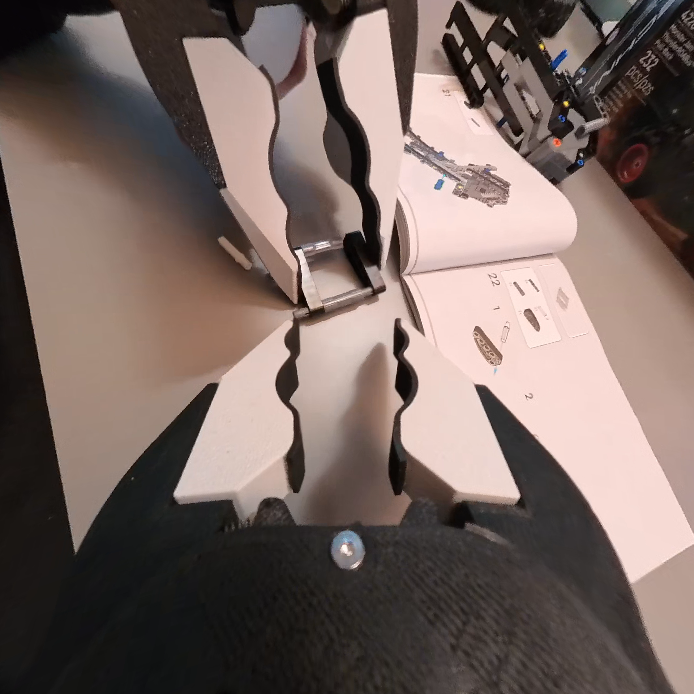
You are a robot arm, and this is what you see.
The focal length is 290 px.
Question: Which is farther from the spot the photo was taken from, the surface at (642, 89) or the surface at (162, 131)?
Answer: the surface at (642, 89)

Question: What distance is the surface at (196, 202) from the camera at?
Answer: around 169mm

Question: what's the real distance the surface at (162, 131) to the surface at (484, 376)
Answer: around 245mm

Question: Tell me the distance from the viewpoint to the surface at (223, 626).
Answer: around 41mm

